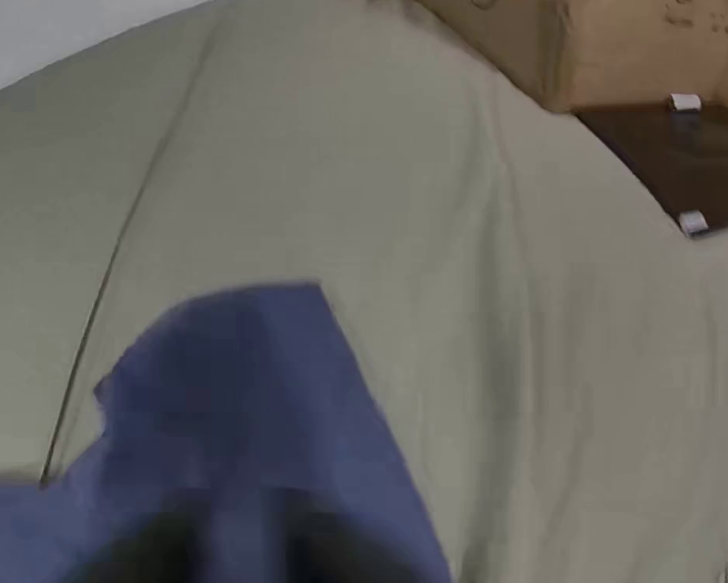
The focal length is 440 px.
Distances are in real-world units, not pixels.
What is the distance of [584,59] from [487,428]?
1.105 ft

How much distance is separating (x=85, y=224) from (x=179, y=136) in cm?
13.1

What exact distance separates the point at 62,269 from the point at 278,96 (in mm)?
272

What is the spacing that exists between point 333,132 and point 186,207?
14.4 centimetres

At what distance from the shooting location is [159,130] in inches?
16.05

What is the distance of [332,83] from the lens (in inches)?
16.97

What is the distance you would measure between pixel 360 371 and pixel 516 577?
134 mm

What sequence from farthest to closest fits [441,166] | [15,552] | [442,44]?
[442,44] > [441,166] > [15,552]

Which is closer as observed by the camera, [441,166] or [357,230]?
[357,230]

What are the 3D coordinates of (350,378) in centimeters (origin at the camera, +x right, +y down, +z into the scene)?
(-0.6, 4.8, 24.3)

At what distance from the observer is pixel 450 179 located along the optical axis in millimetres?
331

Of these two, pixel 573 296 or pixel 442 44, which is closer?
pixel 573 296

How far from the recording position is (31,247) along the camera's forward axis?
0.322 meters

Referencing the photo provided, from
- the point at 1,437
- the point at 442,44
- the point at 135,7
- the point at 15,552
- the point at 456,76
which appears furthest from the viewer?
the point at 135,7

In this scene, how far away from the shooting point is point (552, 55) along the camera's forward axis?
360 mm

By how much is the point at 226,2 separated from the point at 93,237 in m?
0.588

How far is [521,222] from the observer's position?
30.2 cm

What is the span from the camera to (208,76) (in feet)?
1.558

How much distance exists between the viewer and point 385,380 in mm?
238

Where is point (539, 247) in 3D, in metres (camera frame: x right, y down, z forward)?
(0.119, -0.029, 0.288)

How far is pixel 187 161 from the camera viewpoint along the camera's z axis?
0.369 meters

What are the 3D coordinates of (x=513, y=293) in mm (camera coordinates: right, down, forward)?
(92, 1, 268)

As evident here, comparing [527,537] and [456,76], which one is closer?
[527,537]
